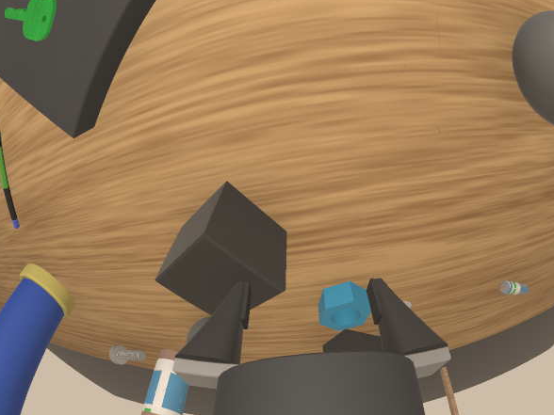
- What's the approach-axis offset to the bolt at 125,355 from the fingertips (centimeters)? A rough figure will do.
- roughly 3 centimeters
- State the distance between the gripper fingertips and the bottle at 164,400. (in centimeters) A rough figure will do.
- roughly 27 centimeters
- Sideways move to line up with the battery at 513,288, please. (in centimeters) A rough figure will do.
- 24 centimeters right
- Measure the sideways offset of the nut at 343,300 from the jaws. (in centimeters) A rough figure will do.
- 3 centimeters right
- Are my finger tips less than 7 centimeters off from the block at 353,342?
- no
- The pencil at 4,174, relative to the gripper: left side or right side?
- left
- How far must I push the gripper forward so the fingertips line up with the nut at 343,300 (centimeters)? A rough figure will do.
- roughly 3 centimeters
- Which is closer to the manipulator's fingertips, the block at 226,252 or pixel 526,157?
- the block at 226,252
